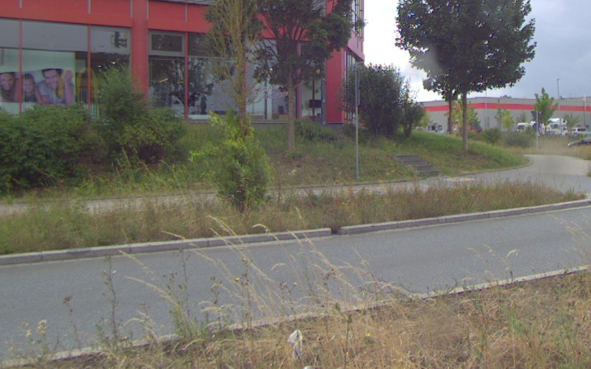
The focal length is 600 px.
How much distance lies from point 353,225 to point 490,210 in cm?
311

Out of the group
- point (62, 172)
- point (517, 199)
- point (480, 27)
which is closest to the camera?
point (517, 199)

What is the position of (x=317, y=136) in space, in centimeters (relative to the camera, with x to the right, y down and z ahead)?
(85, -174, 2260)

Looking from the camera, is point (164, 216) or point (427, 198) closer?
point (164, 216)

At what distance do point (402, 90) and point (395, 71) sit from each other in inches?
32.6

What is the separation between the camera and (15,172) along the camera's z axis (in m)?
14.4

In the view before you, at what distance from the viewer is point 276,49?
19004mm

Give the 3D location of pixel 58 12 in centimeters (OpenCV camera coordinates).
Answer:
(-842, -593, 2181)

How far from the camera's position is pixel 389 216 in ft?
34.6

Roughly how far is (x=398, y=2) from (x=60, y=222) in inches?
633

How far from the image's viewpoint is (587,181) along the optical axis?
15.7 m

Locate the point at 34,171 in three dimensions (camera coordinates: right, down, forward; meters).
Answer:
(-6.07, -0.34, 14.72)

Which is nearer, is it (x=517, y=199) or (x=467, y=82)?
(x=517, y=199)

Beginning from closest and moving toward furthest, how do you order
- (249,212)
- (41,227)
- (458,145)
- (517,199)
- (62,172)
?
1. (41,227)
2. (249,212)
3. (517,199)
4. (62,172)
5. (458,145)

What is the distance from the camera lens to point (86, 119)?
16416mm

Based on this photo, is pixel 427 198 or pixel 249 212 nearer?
pixel 249 212

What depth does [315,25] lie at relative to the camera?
17.2m

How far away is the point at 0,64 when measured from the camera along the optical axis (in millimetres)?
21930

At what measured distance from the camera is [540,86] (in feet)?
237

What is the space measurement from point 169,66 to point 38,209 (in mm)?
34000

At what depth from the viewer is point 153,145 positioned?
55.7 feet

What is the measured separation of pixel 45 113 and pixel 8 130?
7.66ft

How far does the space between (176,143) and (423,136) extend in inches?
419
